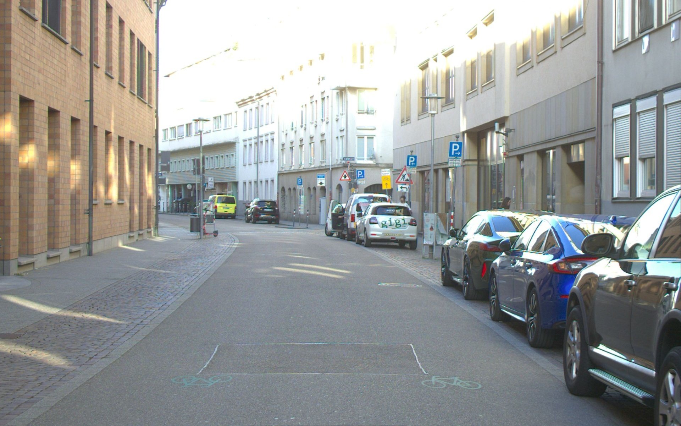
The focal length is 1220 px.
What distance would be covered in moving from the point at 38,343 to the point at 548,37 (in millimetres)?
19492

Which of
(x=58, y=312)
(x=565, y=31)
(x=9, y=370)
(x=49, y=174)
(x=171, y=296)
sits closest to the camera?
(x=9, y=370)

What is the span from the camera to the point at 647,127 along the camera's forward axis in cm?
2046

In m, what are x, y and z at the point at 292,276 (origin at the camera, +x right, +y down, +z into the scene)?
(-0.87, 1.26, 22.84)

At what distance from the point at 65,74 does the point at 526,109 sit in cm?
1278

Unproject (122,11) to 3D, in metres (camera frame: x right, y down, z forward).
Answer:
(-6.53, -5.93, 36.85)

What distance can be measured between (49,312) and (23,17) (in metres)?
8.06

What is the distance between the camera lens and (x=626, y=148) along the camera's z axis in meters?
21.9

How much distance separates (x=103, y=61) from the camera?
1248 inches

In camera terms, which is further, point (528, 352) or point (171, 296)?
point (171, 296)

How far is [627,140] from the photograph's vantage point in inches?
860

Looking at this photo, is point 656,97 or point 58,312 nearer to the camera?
point 58,312

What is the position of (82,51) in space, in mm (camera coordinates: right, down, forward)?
(-6153, -3752, 29180)

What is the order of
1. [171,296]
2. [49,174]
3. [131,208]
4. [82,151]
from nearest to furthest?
[171,296] < [49,174] < [82,151] < [131,208]

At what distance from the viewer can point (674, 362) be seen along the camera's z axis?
715 centimetres

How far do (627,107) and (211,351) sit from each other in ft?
39.1

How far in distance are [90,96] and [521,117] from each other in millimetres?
11883

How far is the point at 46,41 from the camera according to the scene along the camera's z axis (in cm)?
2495

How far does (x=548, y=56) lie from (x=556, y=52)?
99cm

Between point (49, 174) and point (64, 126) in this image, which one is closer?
point (49, 174)

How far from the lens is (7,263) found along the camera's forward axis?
22.6m

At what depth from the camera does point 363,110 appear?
6927cm

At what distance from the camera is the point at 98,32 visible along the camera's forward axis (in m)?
31.7
